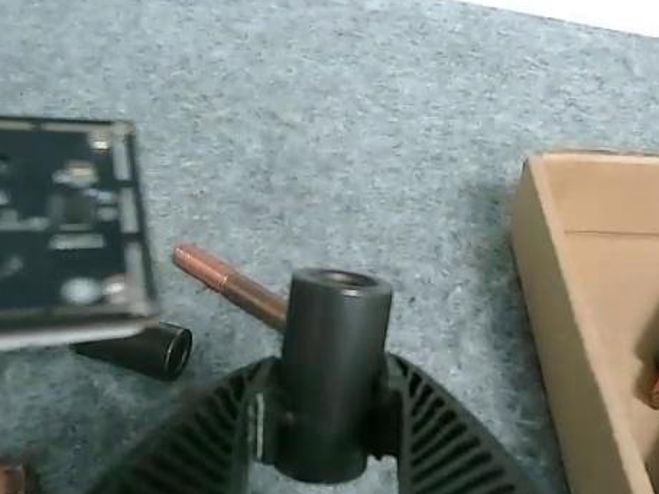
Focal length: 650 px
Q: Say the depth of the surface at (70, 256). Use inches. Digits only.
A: 3.8
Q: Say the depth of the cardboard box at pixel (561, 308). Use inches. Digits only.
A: 8.0
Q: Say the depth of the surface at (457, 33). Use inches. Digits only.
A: 15.2
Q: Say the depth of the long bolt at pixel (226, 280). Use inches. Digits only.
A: 9.3
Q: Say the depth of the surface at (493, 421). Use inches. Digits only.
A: 8.3
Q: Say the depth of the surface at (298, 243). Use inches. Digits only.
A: 10.3
